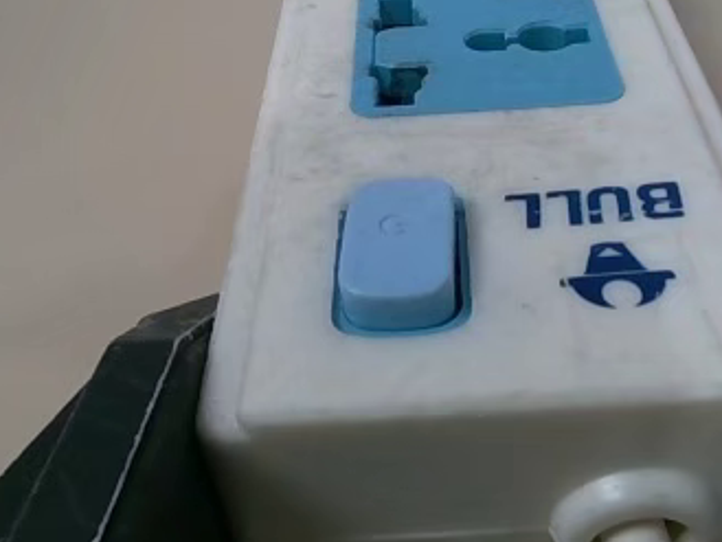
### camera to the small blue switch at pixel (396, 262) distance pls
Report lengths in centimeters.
It's 7.9cm away.

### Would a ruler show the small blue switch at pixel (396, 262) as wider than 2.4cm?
no

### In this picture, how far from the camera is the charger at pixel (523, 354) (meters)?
0.076m or so.

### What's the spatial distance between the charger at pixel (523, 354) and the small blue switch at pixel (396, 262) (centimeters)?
I get 1.4cm.

